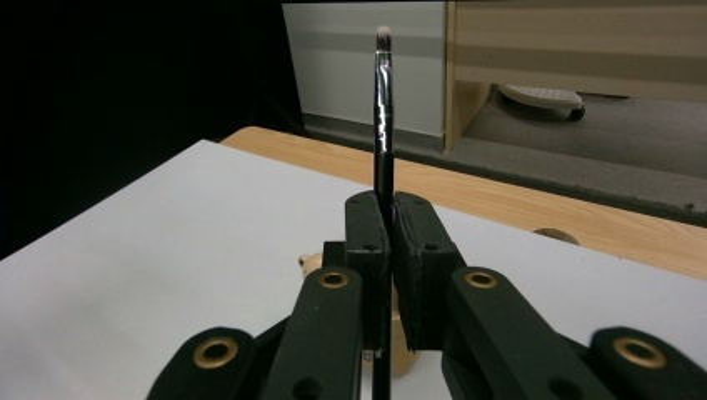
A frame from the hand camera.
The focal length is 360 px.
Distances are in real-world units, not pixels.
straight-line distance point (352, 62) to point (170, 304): 1.40 m
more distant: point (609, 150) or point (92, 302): point (609, 150)
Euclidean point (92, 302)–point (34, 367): 0.07 m
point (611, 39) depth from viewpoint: 1.09 m
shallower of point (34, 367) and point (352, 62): point (34, 367)
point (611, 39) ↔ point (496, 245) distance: 1.11 m
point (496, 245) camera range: 0.36 m
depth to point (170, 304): 0.35 m
